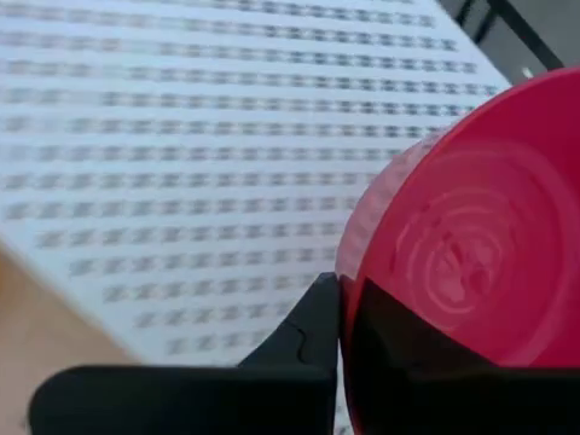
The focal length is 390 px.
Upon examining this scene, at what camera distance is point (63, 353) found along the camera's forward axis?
0.270m

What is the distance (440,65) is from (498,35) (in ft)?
4.901

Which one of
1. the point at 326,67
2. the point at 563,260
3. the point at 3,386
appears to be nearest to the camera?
the point at 563,260

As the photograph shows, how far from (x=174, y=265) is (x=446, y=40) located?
168 mm

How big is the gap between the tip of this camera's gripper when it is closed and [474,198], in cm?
6.5

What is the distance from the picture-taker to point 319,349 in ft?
0.207

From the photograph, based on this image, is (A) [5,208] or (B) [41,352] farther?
(B) [41,352]

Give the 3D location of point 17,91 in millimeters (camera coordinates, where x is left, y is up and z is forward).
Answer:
(103, 48, 149)

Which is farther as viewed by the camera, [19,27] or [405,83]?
[405,83]

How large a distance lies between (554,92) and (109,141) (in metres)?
0.151

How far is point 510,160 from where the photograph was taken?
5.22 inches

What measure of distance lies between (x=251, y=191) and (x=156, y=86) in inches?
2.24

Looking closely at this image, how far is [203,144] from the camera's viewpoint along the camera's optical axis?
0.529ft

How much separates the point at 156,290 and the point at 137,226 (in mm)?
26

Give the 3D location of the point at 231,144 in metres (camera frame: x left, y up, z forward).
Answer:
(0.024, 0.030, 0.163)

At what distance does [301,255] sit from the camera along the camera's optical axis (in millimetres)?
166

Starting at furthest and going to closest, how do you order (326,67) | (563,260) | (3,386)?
1. (3,386)
2. (326,67)
3. (563,260)

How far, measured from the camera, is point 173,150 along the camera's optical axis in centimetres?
15.9

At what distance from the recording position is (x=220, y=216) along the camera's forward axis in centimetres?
16.1

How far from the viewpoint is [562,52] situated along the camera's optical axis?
144.4cm

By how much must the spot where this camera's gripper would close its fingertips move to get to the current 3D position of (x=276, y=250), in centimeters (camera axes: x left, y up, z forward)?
(1.8, 0.5, 5.5)

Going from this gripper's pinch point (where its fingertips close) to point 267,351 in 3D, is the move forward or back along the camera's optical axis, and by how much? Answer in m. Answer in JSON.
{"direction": "back", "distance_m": 0.046}

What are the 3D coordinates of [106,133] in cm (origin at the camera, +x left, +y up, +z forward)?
(7.2, 3.3, 15.4)

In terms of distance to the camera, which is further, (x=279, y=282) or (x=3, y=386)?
(x=3, y=386)

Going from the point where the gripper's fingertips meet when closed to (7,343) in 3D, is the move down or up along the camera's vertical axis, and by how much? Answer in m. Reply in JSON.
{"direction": "down", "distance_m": 0.066}

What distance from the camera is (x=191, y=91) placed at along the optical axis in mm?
162

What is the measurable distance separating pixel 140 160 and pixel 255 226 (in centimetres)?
5.3
